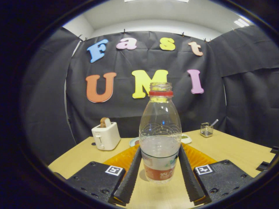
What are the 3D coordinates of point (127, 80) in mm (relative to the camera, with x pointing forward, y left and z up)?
(841, 119, 245)

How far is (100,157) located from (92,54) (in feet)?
3.830

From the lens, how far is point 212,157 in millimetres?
275

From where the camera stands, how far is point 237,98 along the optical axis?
640 mm

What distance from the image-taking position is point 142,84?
834 millimetres

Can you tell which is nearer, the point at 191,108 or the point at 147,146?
the point at 147,146

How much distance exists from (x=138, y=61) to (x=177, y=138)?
3.116 feet

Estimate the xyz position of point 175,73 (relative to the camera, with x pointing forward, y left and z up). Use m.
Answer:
(0.856, -0.346, 0.361)

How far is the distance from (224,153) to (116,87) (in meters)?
0.949

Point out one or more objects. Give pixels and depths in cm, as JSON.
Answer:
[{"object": "uncapped bottle", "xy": [160, 136], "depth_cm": 9.7}, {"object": "table", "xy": [232, 150], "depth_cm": 24.4}]

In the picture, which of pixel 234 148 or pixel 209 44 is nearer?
pixel 234 148

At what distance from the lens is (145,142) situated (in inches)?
4.15

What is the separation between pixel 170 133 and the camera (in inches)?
3.79

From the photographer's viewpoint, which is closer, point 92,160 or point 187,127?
point 92,160

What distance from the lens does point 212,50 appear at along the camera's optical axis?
91.0cm

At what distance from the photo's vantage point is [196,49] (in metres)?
0.909

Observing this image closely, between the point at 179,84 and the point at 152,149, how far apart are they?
2.833 ft

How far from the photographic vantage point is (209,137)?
1.560 feet
